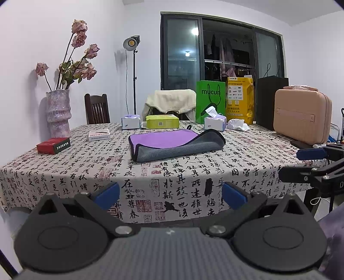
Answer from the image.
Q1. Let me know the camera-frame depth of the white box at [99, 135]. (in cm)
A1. Roughly 62.6 centimeters

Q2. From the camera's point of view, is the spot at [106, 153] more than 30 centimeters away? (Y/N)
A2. Y

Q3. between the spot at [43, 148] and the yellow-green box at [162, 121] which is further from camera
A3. The yellow-green box at [162, 121]

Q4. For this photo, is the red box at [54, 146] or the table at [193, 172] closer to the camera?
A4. The table

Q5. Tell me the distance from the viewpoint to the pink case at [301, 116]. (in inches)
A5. Roughly 20.2 inches

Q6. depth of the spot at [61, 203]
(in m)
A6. Roughly 0.070 meters

